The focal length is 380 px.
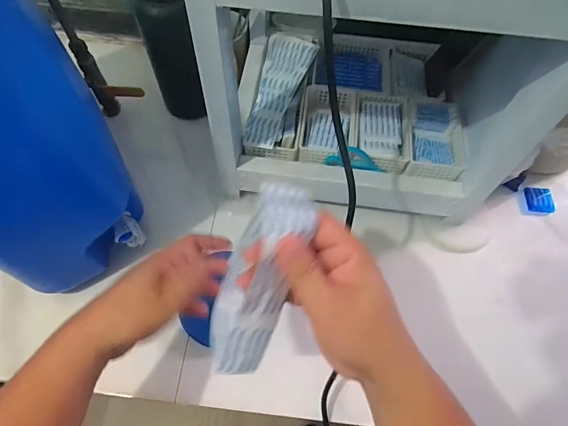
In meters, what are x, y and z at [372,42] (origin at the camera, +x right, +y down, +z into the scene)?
(0.148, -0.285, 0.636)

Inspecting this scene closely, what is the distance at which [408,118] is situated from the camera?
0.550m

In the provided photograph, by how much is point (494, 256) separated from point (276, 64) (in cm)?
42.6

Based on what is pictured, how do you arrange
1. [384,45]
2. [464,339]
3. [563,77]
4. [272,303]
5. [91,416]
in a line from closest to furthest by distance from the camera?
[272,303] → [563,77] → [464,339] → [384,45] → [91,416]

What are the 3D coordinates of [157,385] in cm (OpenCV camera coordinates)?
(-15.1, 20.5, 45.2)

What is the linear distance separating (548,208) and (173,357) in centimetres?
57.8

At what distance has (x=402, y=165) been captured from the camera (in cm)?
52.5

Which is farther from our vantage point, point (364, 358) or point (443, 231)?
point (443, 231)

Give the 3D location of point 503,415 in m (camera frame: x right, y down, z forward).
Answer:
(0.260, 0.240, 0.450)

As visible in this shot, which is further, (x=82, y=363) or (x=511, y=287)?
(x=511, y=287)

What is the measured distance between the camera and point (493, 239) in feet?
1.810

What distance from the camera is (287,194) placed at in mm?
297

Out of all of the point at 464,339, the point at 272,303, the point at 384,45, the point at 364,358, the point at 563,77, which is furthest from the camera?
the point at 384,45

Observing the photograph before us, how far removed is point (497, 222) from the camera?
56.3cm

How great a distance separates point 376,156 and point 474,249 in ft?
0.645

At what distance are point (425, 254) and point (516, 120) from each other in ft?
0.704

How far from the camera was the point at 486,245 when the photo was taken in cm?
54.7

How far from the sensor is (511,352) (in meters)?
0.495

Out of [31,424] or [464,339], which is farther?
[464,339]

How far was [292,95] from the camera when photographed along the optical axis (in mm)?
551

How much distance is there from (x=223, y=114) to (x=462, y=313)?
399mm

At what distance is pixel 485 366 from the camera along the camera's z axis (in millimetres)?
477

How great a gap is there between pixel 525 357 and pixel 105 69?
2.589 feet
